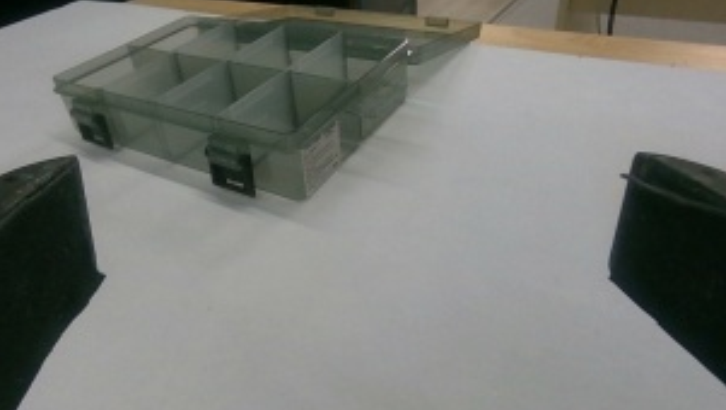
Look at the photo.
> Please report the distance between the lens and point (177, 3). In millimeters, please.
Roughly 630 mm from the viewpoint.
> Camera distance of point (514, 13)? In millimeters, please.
2380 mm or so.
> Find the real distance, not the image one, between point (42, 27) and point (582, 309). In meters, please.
I'd say 0.62 m.
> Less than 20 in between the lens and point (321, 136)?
Yes.
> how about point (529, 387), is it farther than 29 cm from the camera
No.
